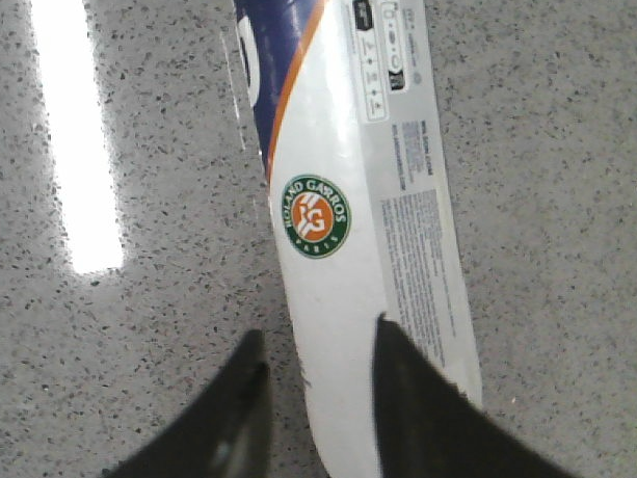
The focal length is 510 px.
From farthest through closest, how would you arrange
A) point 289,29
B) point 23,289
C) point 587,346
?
point 587,346 > point 23,289 > point 289,29

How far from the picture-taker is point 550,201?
0.262 metres

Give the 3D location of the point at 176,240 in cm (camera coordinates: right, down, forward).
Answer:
(-6.1, 0.1, 22.0)

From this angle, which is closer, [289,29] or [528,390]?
[289,29]

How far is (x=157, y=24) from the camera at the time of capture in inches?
8.18

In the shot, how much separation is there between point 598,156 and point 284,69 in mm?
197

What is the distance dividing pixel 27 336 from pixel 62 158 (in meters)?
0.074

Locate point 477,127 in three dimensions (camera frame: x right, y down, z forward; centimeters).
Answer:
(7.8, -5.5, 24.7)

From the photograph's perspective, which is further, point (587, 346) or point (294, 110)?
point (587, 346)

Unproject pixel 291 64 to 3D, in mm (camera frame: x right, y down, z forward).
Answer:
(-8, -49, 144)

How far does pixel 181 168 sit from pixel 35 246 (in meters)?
0.065

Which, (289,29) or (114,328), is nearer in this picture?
(289,29)

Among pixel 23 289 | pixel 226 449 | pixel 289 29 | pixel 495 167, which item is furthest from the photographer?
pixel 495 167

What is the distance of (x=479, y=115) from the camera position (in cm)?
24.7

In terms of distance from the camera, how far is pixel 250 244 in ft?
0.749

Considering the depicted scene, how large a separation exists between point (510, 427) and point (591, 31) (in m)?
0.207

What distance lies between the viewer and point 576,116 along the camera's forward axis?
0.260 meters

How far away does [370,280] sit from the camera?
5.98 inches

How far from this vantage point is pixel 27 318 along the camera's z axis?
0.689ft

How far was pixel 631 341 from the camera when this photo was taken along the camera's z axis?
28.4 cm

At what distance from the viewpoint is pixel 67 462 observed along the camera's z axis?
22.0cm

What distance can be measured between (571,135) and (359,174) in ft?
0.549

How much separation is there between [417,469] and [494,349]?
0.207 metres
